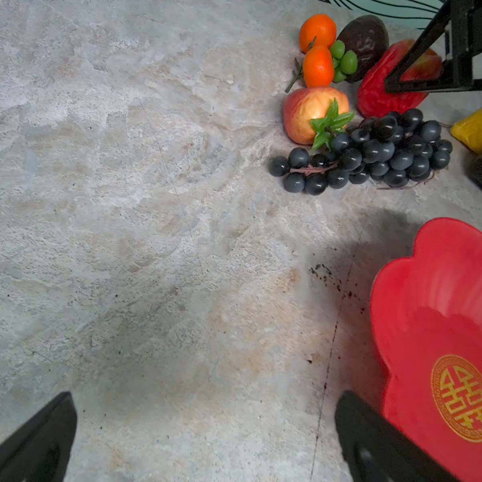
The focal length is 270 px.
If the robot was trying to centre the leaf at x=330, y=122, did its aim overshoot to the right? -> no
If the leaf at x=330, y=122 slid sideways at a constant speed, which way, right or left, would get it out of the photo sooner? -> right
